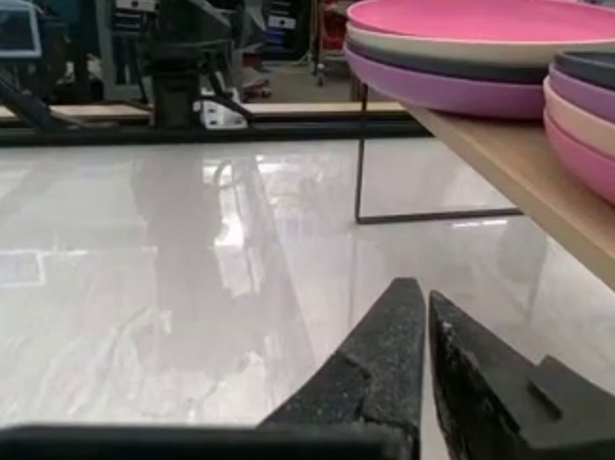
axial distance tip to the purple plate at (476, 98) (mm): 236
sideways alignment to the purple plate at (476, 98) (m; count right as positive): 0.055
